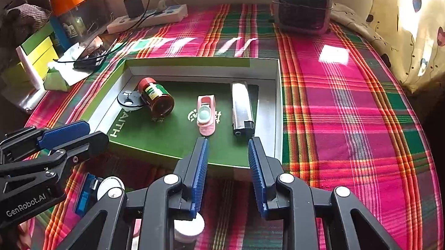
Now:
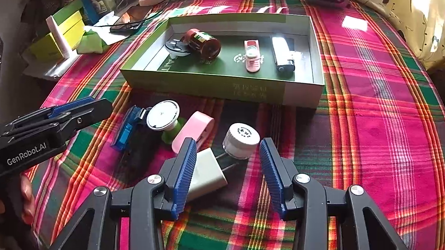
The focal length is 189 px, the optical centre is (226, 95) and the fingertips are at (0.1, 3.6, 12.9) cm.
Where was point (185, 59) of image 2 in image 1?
[138, 114]
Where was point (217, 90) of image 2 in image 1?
[166, 162]
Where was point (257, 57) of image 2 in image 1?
[210, 121]
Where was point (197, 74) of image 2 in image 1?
[141, 149]
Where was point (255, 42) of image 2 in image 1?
[210, 98]
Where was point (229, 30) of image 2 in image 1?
[188, 74]
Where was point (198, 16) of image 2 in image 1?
[154, 59]
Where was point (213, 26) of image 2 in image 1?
[171, 71]
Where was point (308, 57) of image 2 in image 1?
[273, 110]
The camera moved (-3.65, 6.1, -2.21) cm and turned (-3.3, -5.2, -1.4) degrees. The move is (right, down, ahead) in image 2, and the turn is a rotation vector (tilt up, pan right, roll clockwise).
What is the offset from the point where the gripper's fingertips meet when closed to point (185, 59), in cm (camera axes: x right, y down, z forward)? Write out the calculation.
Same point in image 1: (138, 114)
Lens distortion: small
Corrected for the turn = (138, 114) rotated by (3.3, 5.2, 1.4) degrees = (158, 101)
Disparity in y = 101 - 59 = 42 px
Pixels from centre = 101 - 95 = 6 px
Depth = (focal length * move down - pixels from centre * move ahead) / disparity = (189 * 6.1 - 6 * (-2.21)) / 42 = (1152.9 - (-13.26)) / 42 = 1166.16 / 42 = 27.8 cm
Right of the camera ≈ -6.2 cm
Down from the camera ≈ -5.5 cm
Offset = (right, down, depth) - fingertips = (-6.2, -5.5, 27.8) - (0.1, 3.6, 12.9) = (-6.3, -9.1, 14.9) cm
Between the fingers? no
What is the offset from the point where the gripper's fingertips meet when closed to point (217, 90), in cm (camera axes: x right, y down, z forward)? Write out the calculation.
Same point in image 1: (166, 162)
Lens distortion: too large to triangulate
Depth ≈ 19.9 cm
Right of the camera = (x - centre x) * depth / focal length = (217 - 226) * 19.9 / 189 = -0.9 cm
Down from the camera = (y - centre y) * depth / focal length = (90 - 95) * 19.9 / 189 = -0.5 cm
Offset = (right, down, depth) - fingertips = (-0.9, -0.5, 19.9) - (0.1, 3.6, 12.9) = (-1.0, -4.1, 7.0) cm
Between the fingers? no
